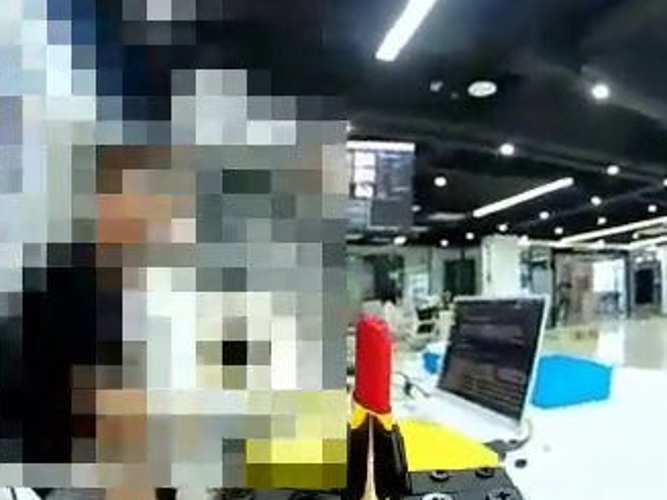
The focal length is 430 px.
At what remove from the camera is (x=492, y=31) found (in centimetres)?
256.0

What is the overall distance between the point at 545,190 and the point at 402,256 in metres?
1.956

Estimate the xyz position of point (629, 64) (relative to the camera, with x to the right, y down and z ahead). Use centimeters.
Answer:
(229.8, -143.2, 255.8)

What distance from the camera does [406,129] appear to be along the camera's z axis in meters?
3.855

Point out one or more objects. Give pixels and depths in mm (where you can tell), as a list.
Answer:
- laptop [486, 356]: 796 mm
- blue box [570, 378]: 865 mm
- lipstick [372, 372]

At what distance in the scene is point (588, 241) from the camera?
4901mm

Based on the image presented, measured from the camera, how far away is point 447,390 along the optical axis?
0.898 metres

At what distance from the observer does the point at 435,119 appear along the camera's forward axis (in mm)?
3785

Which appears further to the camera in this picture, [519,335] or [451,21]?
[451,21]

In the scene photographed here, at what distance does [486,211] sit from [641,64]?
285.3 centimetres

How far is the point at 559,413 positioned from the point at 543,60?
113.43 inches

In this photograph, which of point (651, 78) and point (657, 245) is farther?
point (657, 245)

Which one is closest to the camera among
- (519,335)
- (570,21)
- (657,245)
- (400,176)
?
(519,335)

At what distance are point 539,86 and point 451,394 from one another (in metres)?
3.125

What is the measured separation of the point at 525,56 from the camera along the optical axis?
274.7cm

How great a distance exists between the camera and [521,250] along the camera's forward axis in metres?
5.165

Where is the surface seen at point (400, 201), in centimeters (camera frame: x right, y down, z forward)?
(25.8, -18.7, 163.7)

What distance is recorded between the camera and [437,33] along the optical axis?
2651mm
